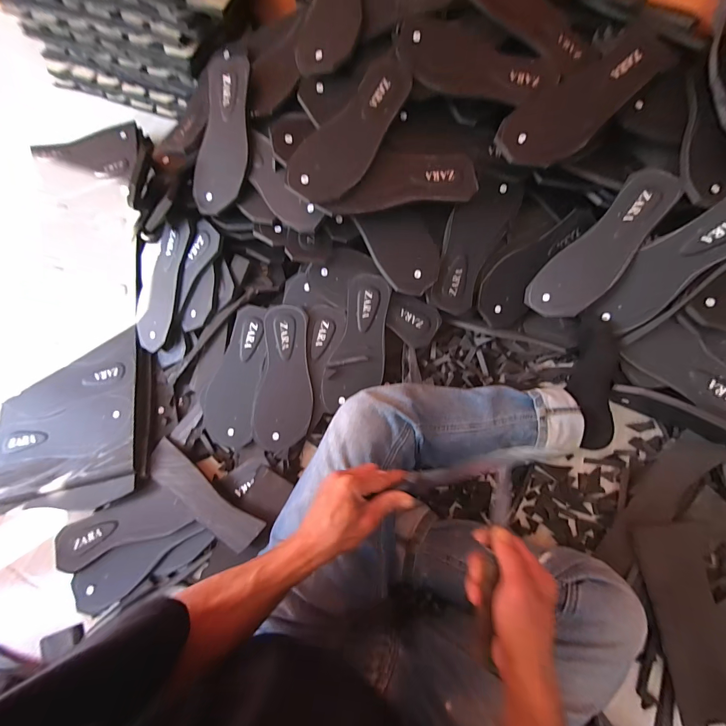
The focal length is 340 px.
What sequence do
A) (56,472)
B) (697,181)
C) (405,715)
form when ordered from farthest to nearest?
1. (56,472)
2. (697,181)
3. (405,715)

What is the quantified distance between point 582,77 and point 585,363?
432 mm

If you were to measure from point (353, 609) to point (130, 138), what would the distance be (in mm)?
1068

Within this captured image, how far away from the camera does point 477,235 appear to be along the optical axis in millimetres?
591

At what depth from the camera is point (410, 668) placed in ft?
1.357

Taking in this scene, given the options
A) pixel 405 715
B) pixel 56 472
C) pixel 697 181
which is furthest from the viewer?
pixel 56 472

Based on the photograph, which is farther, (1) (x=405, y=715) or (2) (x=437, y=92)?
(2) (x=437, y=92)

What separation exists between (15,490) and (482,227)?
37.10 inches

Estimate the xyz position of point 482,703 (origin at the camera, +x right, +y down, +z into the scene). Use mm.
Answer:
(139, 395, 394)

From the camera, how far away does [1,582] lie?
0.608 m

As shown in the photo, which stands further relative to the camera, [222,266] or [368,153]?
[222,266]

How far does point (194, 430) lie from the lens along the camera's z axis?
0.621 meters

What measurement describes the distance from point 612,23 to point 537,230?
34.4cm

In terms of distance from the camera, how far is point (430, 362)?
2.088ft

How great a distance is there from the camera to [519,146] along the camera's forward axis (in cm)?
50.8

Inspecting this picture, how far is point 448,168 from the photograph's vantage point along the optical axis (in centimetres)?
53.3

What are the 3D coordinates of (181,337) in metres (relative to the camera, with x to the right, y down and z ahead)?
(-0.345, -0.049, 0.646)

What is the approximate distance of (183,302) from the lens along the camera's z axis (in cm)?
63.0

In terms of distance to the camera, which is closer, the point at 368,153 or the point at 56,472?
the point at 368,153

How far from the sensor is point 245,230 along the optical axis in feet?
2.022

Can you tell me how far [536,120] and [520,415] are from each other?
1.461ft

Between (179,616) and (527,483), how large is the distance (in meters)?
0.523

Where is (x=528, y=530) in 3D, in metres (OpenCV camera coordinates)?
(0.271, 0.275, 0.556)
